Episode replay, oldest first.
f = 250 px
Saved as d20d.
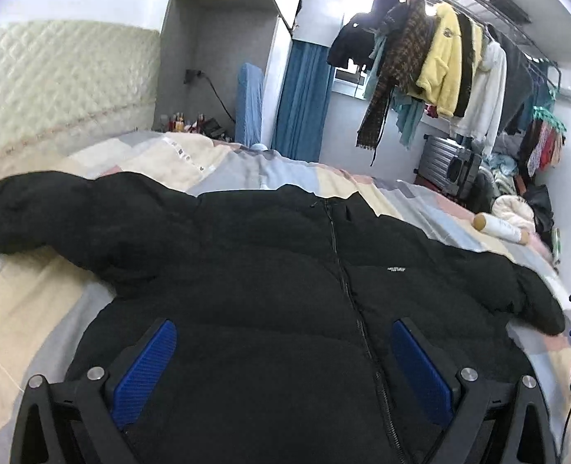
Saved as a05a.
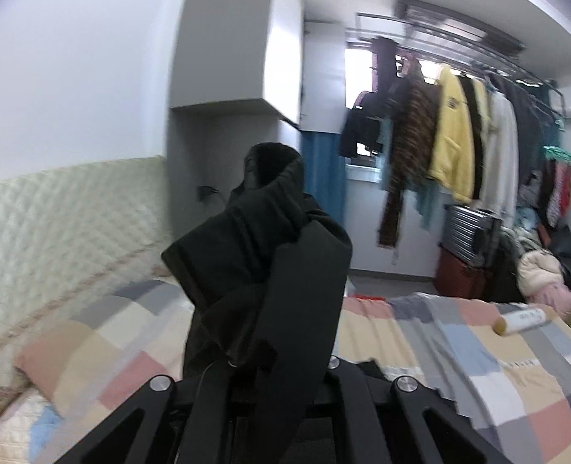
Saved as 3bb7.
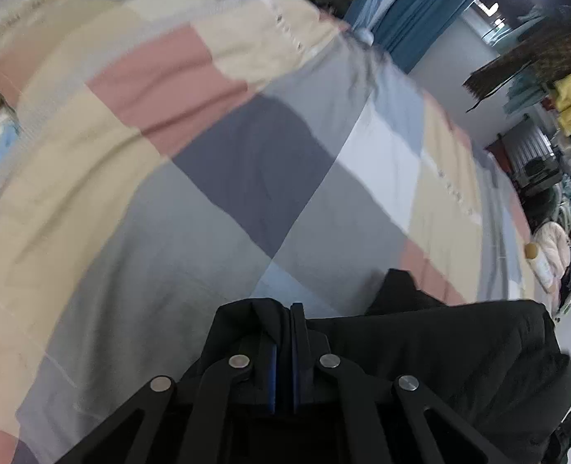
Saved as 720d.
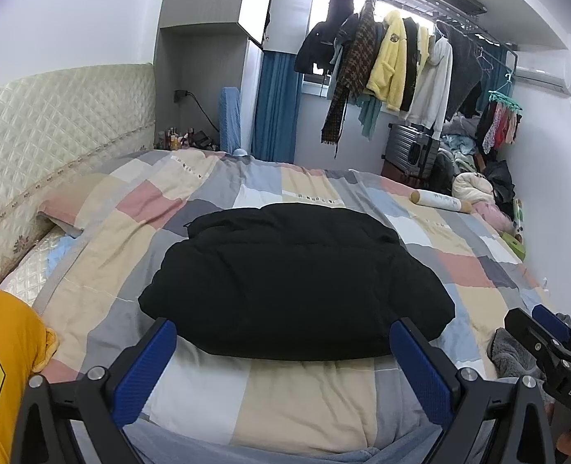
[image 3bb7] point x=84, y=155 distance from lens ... 182 mm
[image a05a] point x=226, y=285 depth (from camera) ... 91 mm
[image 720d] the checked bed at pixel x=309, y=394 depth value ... 325 mm
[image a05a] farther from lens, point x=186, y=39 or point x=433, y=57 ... Point x=433, y=57
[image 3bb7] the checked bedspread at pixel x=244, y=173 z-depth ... 256 mm
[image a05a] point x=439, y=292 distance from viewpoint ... 1892 mm
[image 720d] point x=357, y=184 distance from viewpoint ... 1070 mm
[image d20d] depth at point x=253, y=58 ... 1086 mm
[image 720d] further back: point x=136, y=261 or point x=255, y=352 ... Point x=136, y=261
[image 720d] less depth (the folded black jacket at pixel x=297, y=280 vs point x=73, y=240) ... The folded black jacket at pixel x=297, y=280
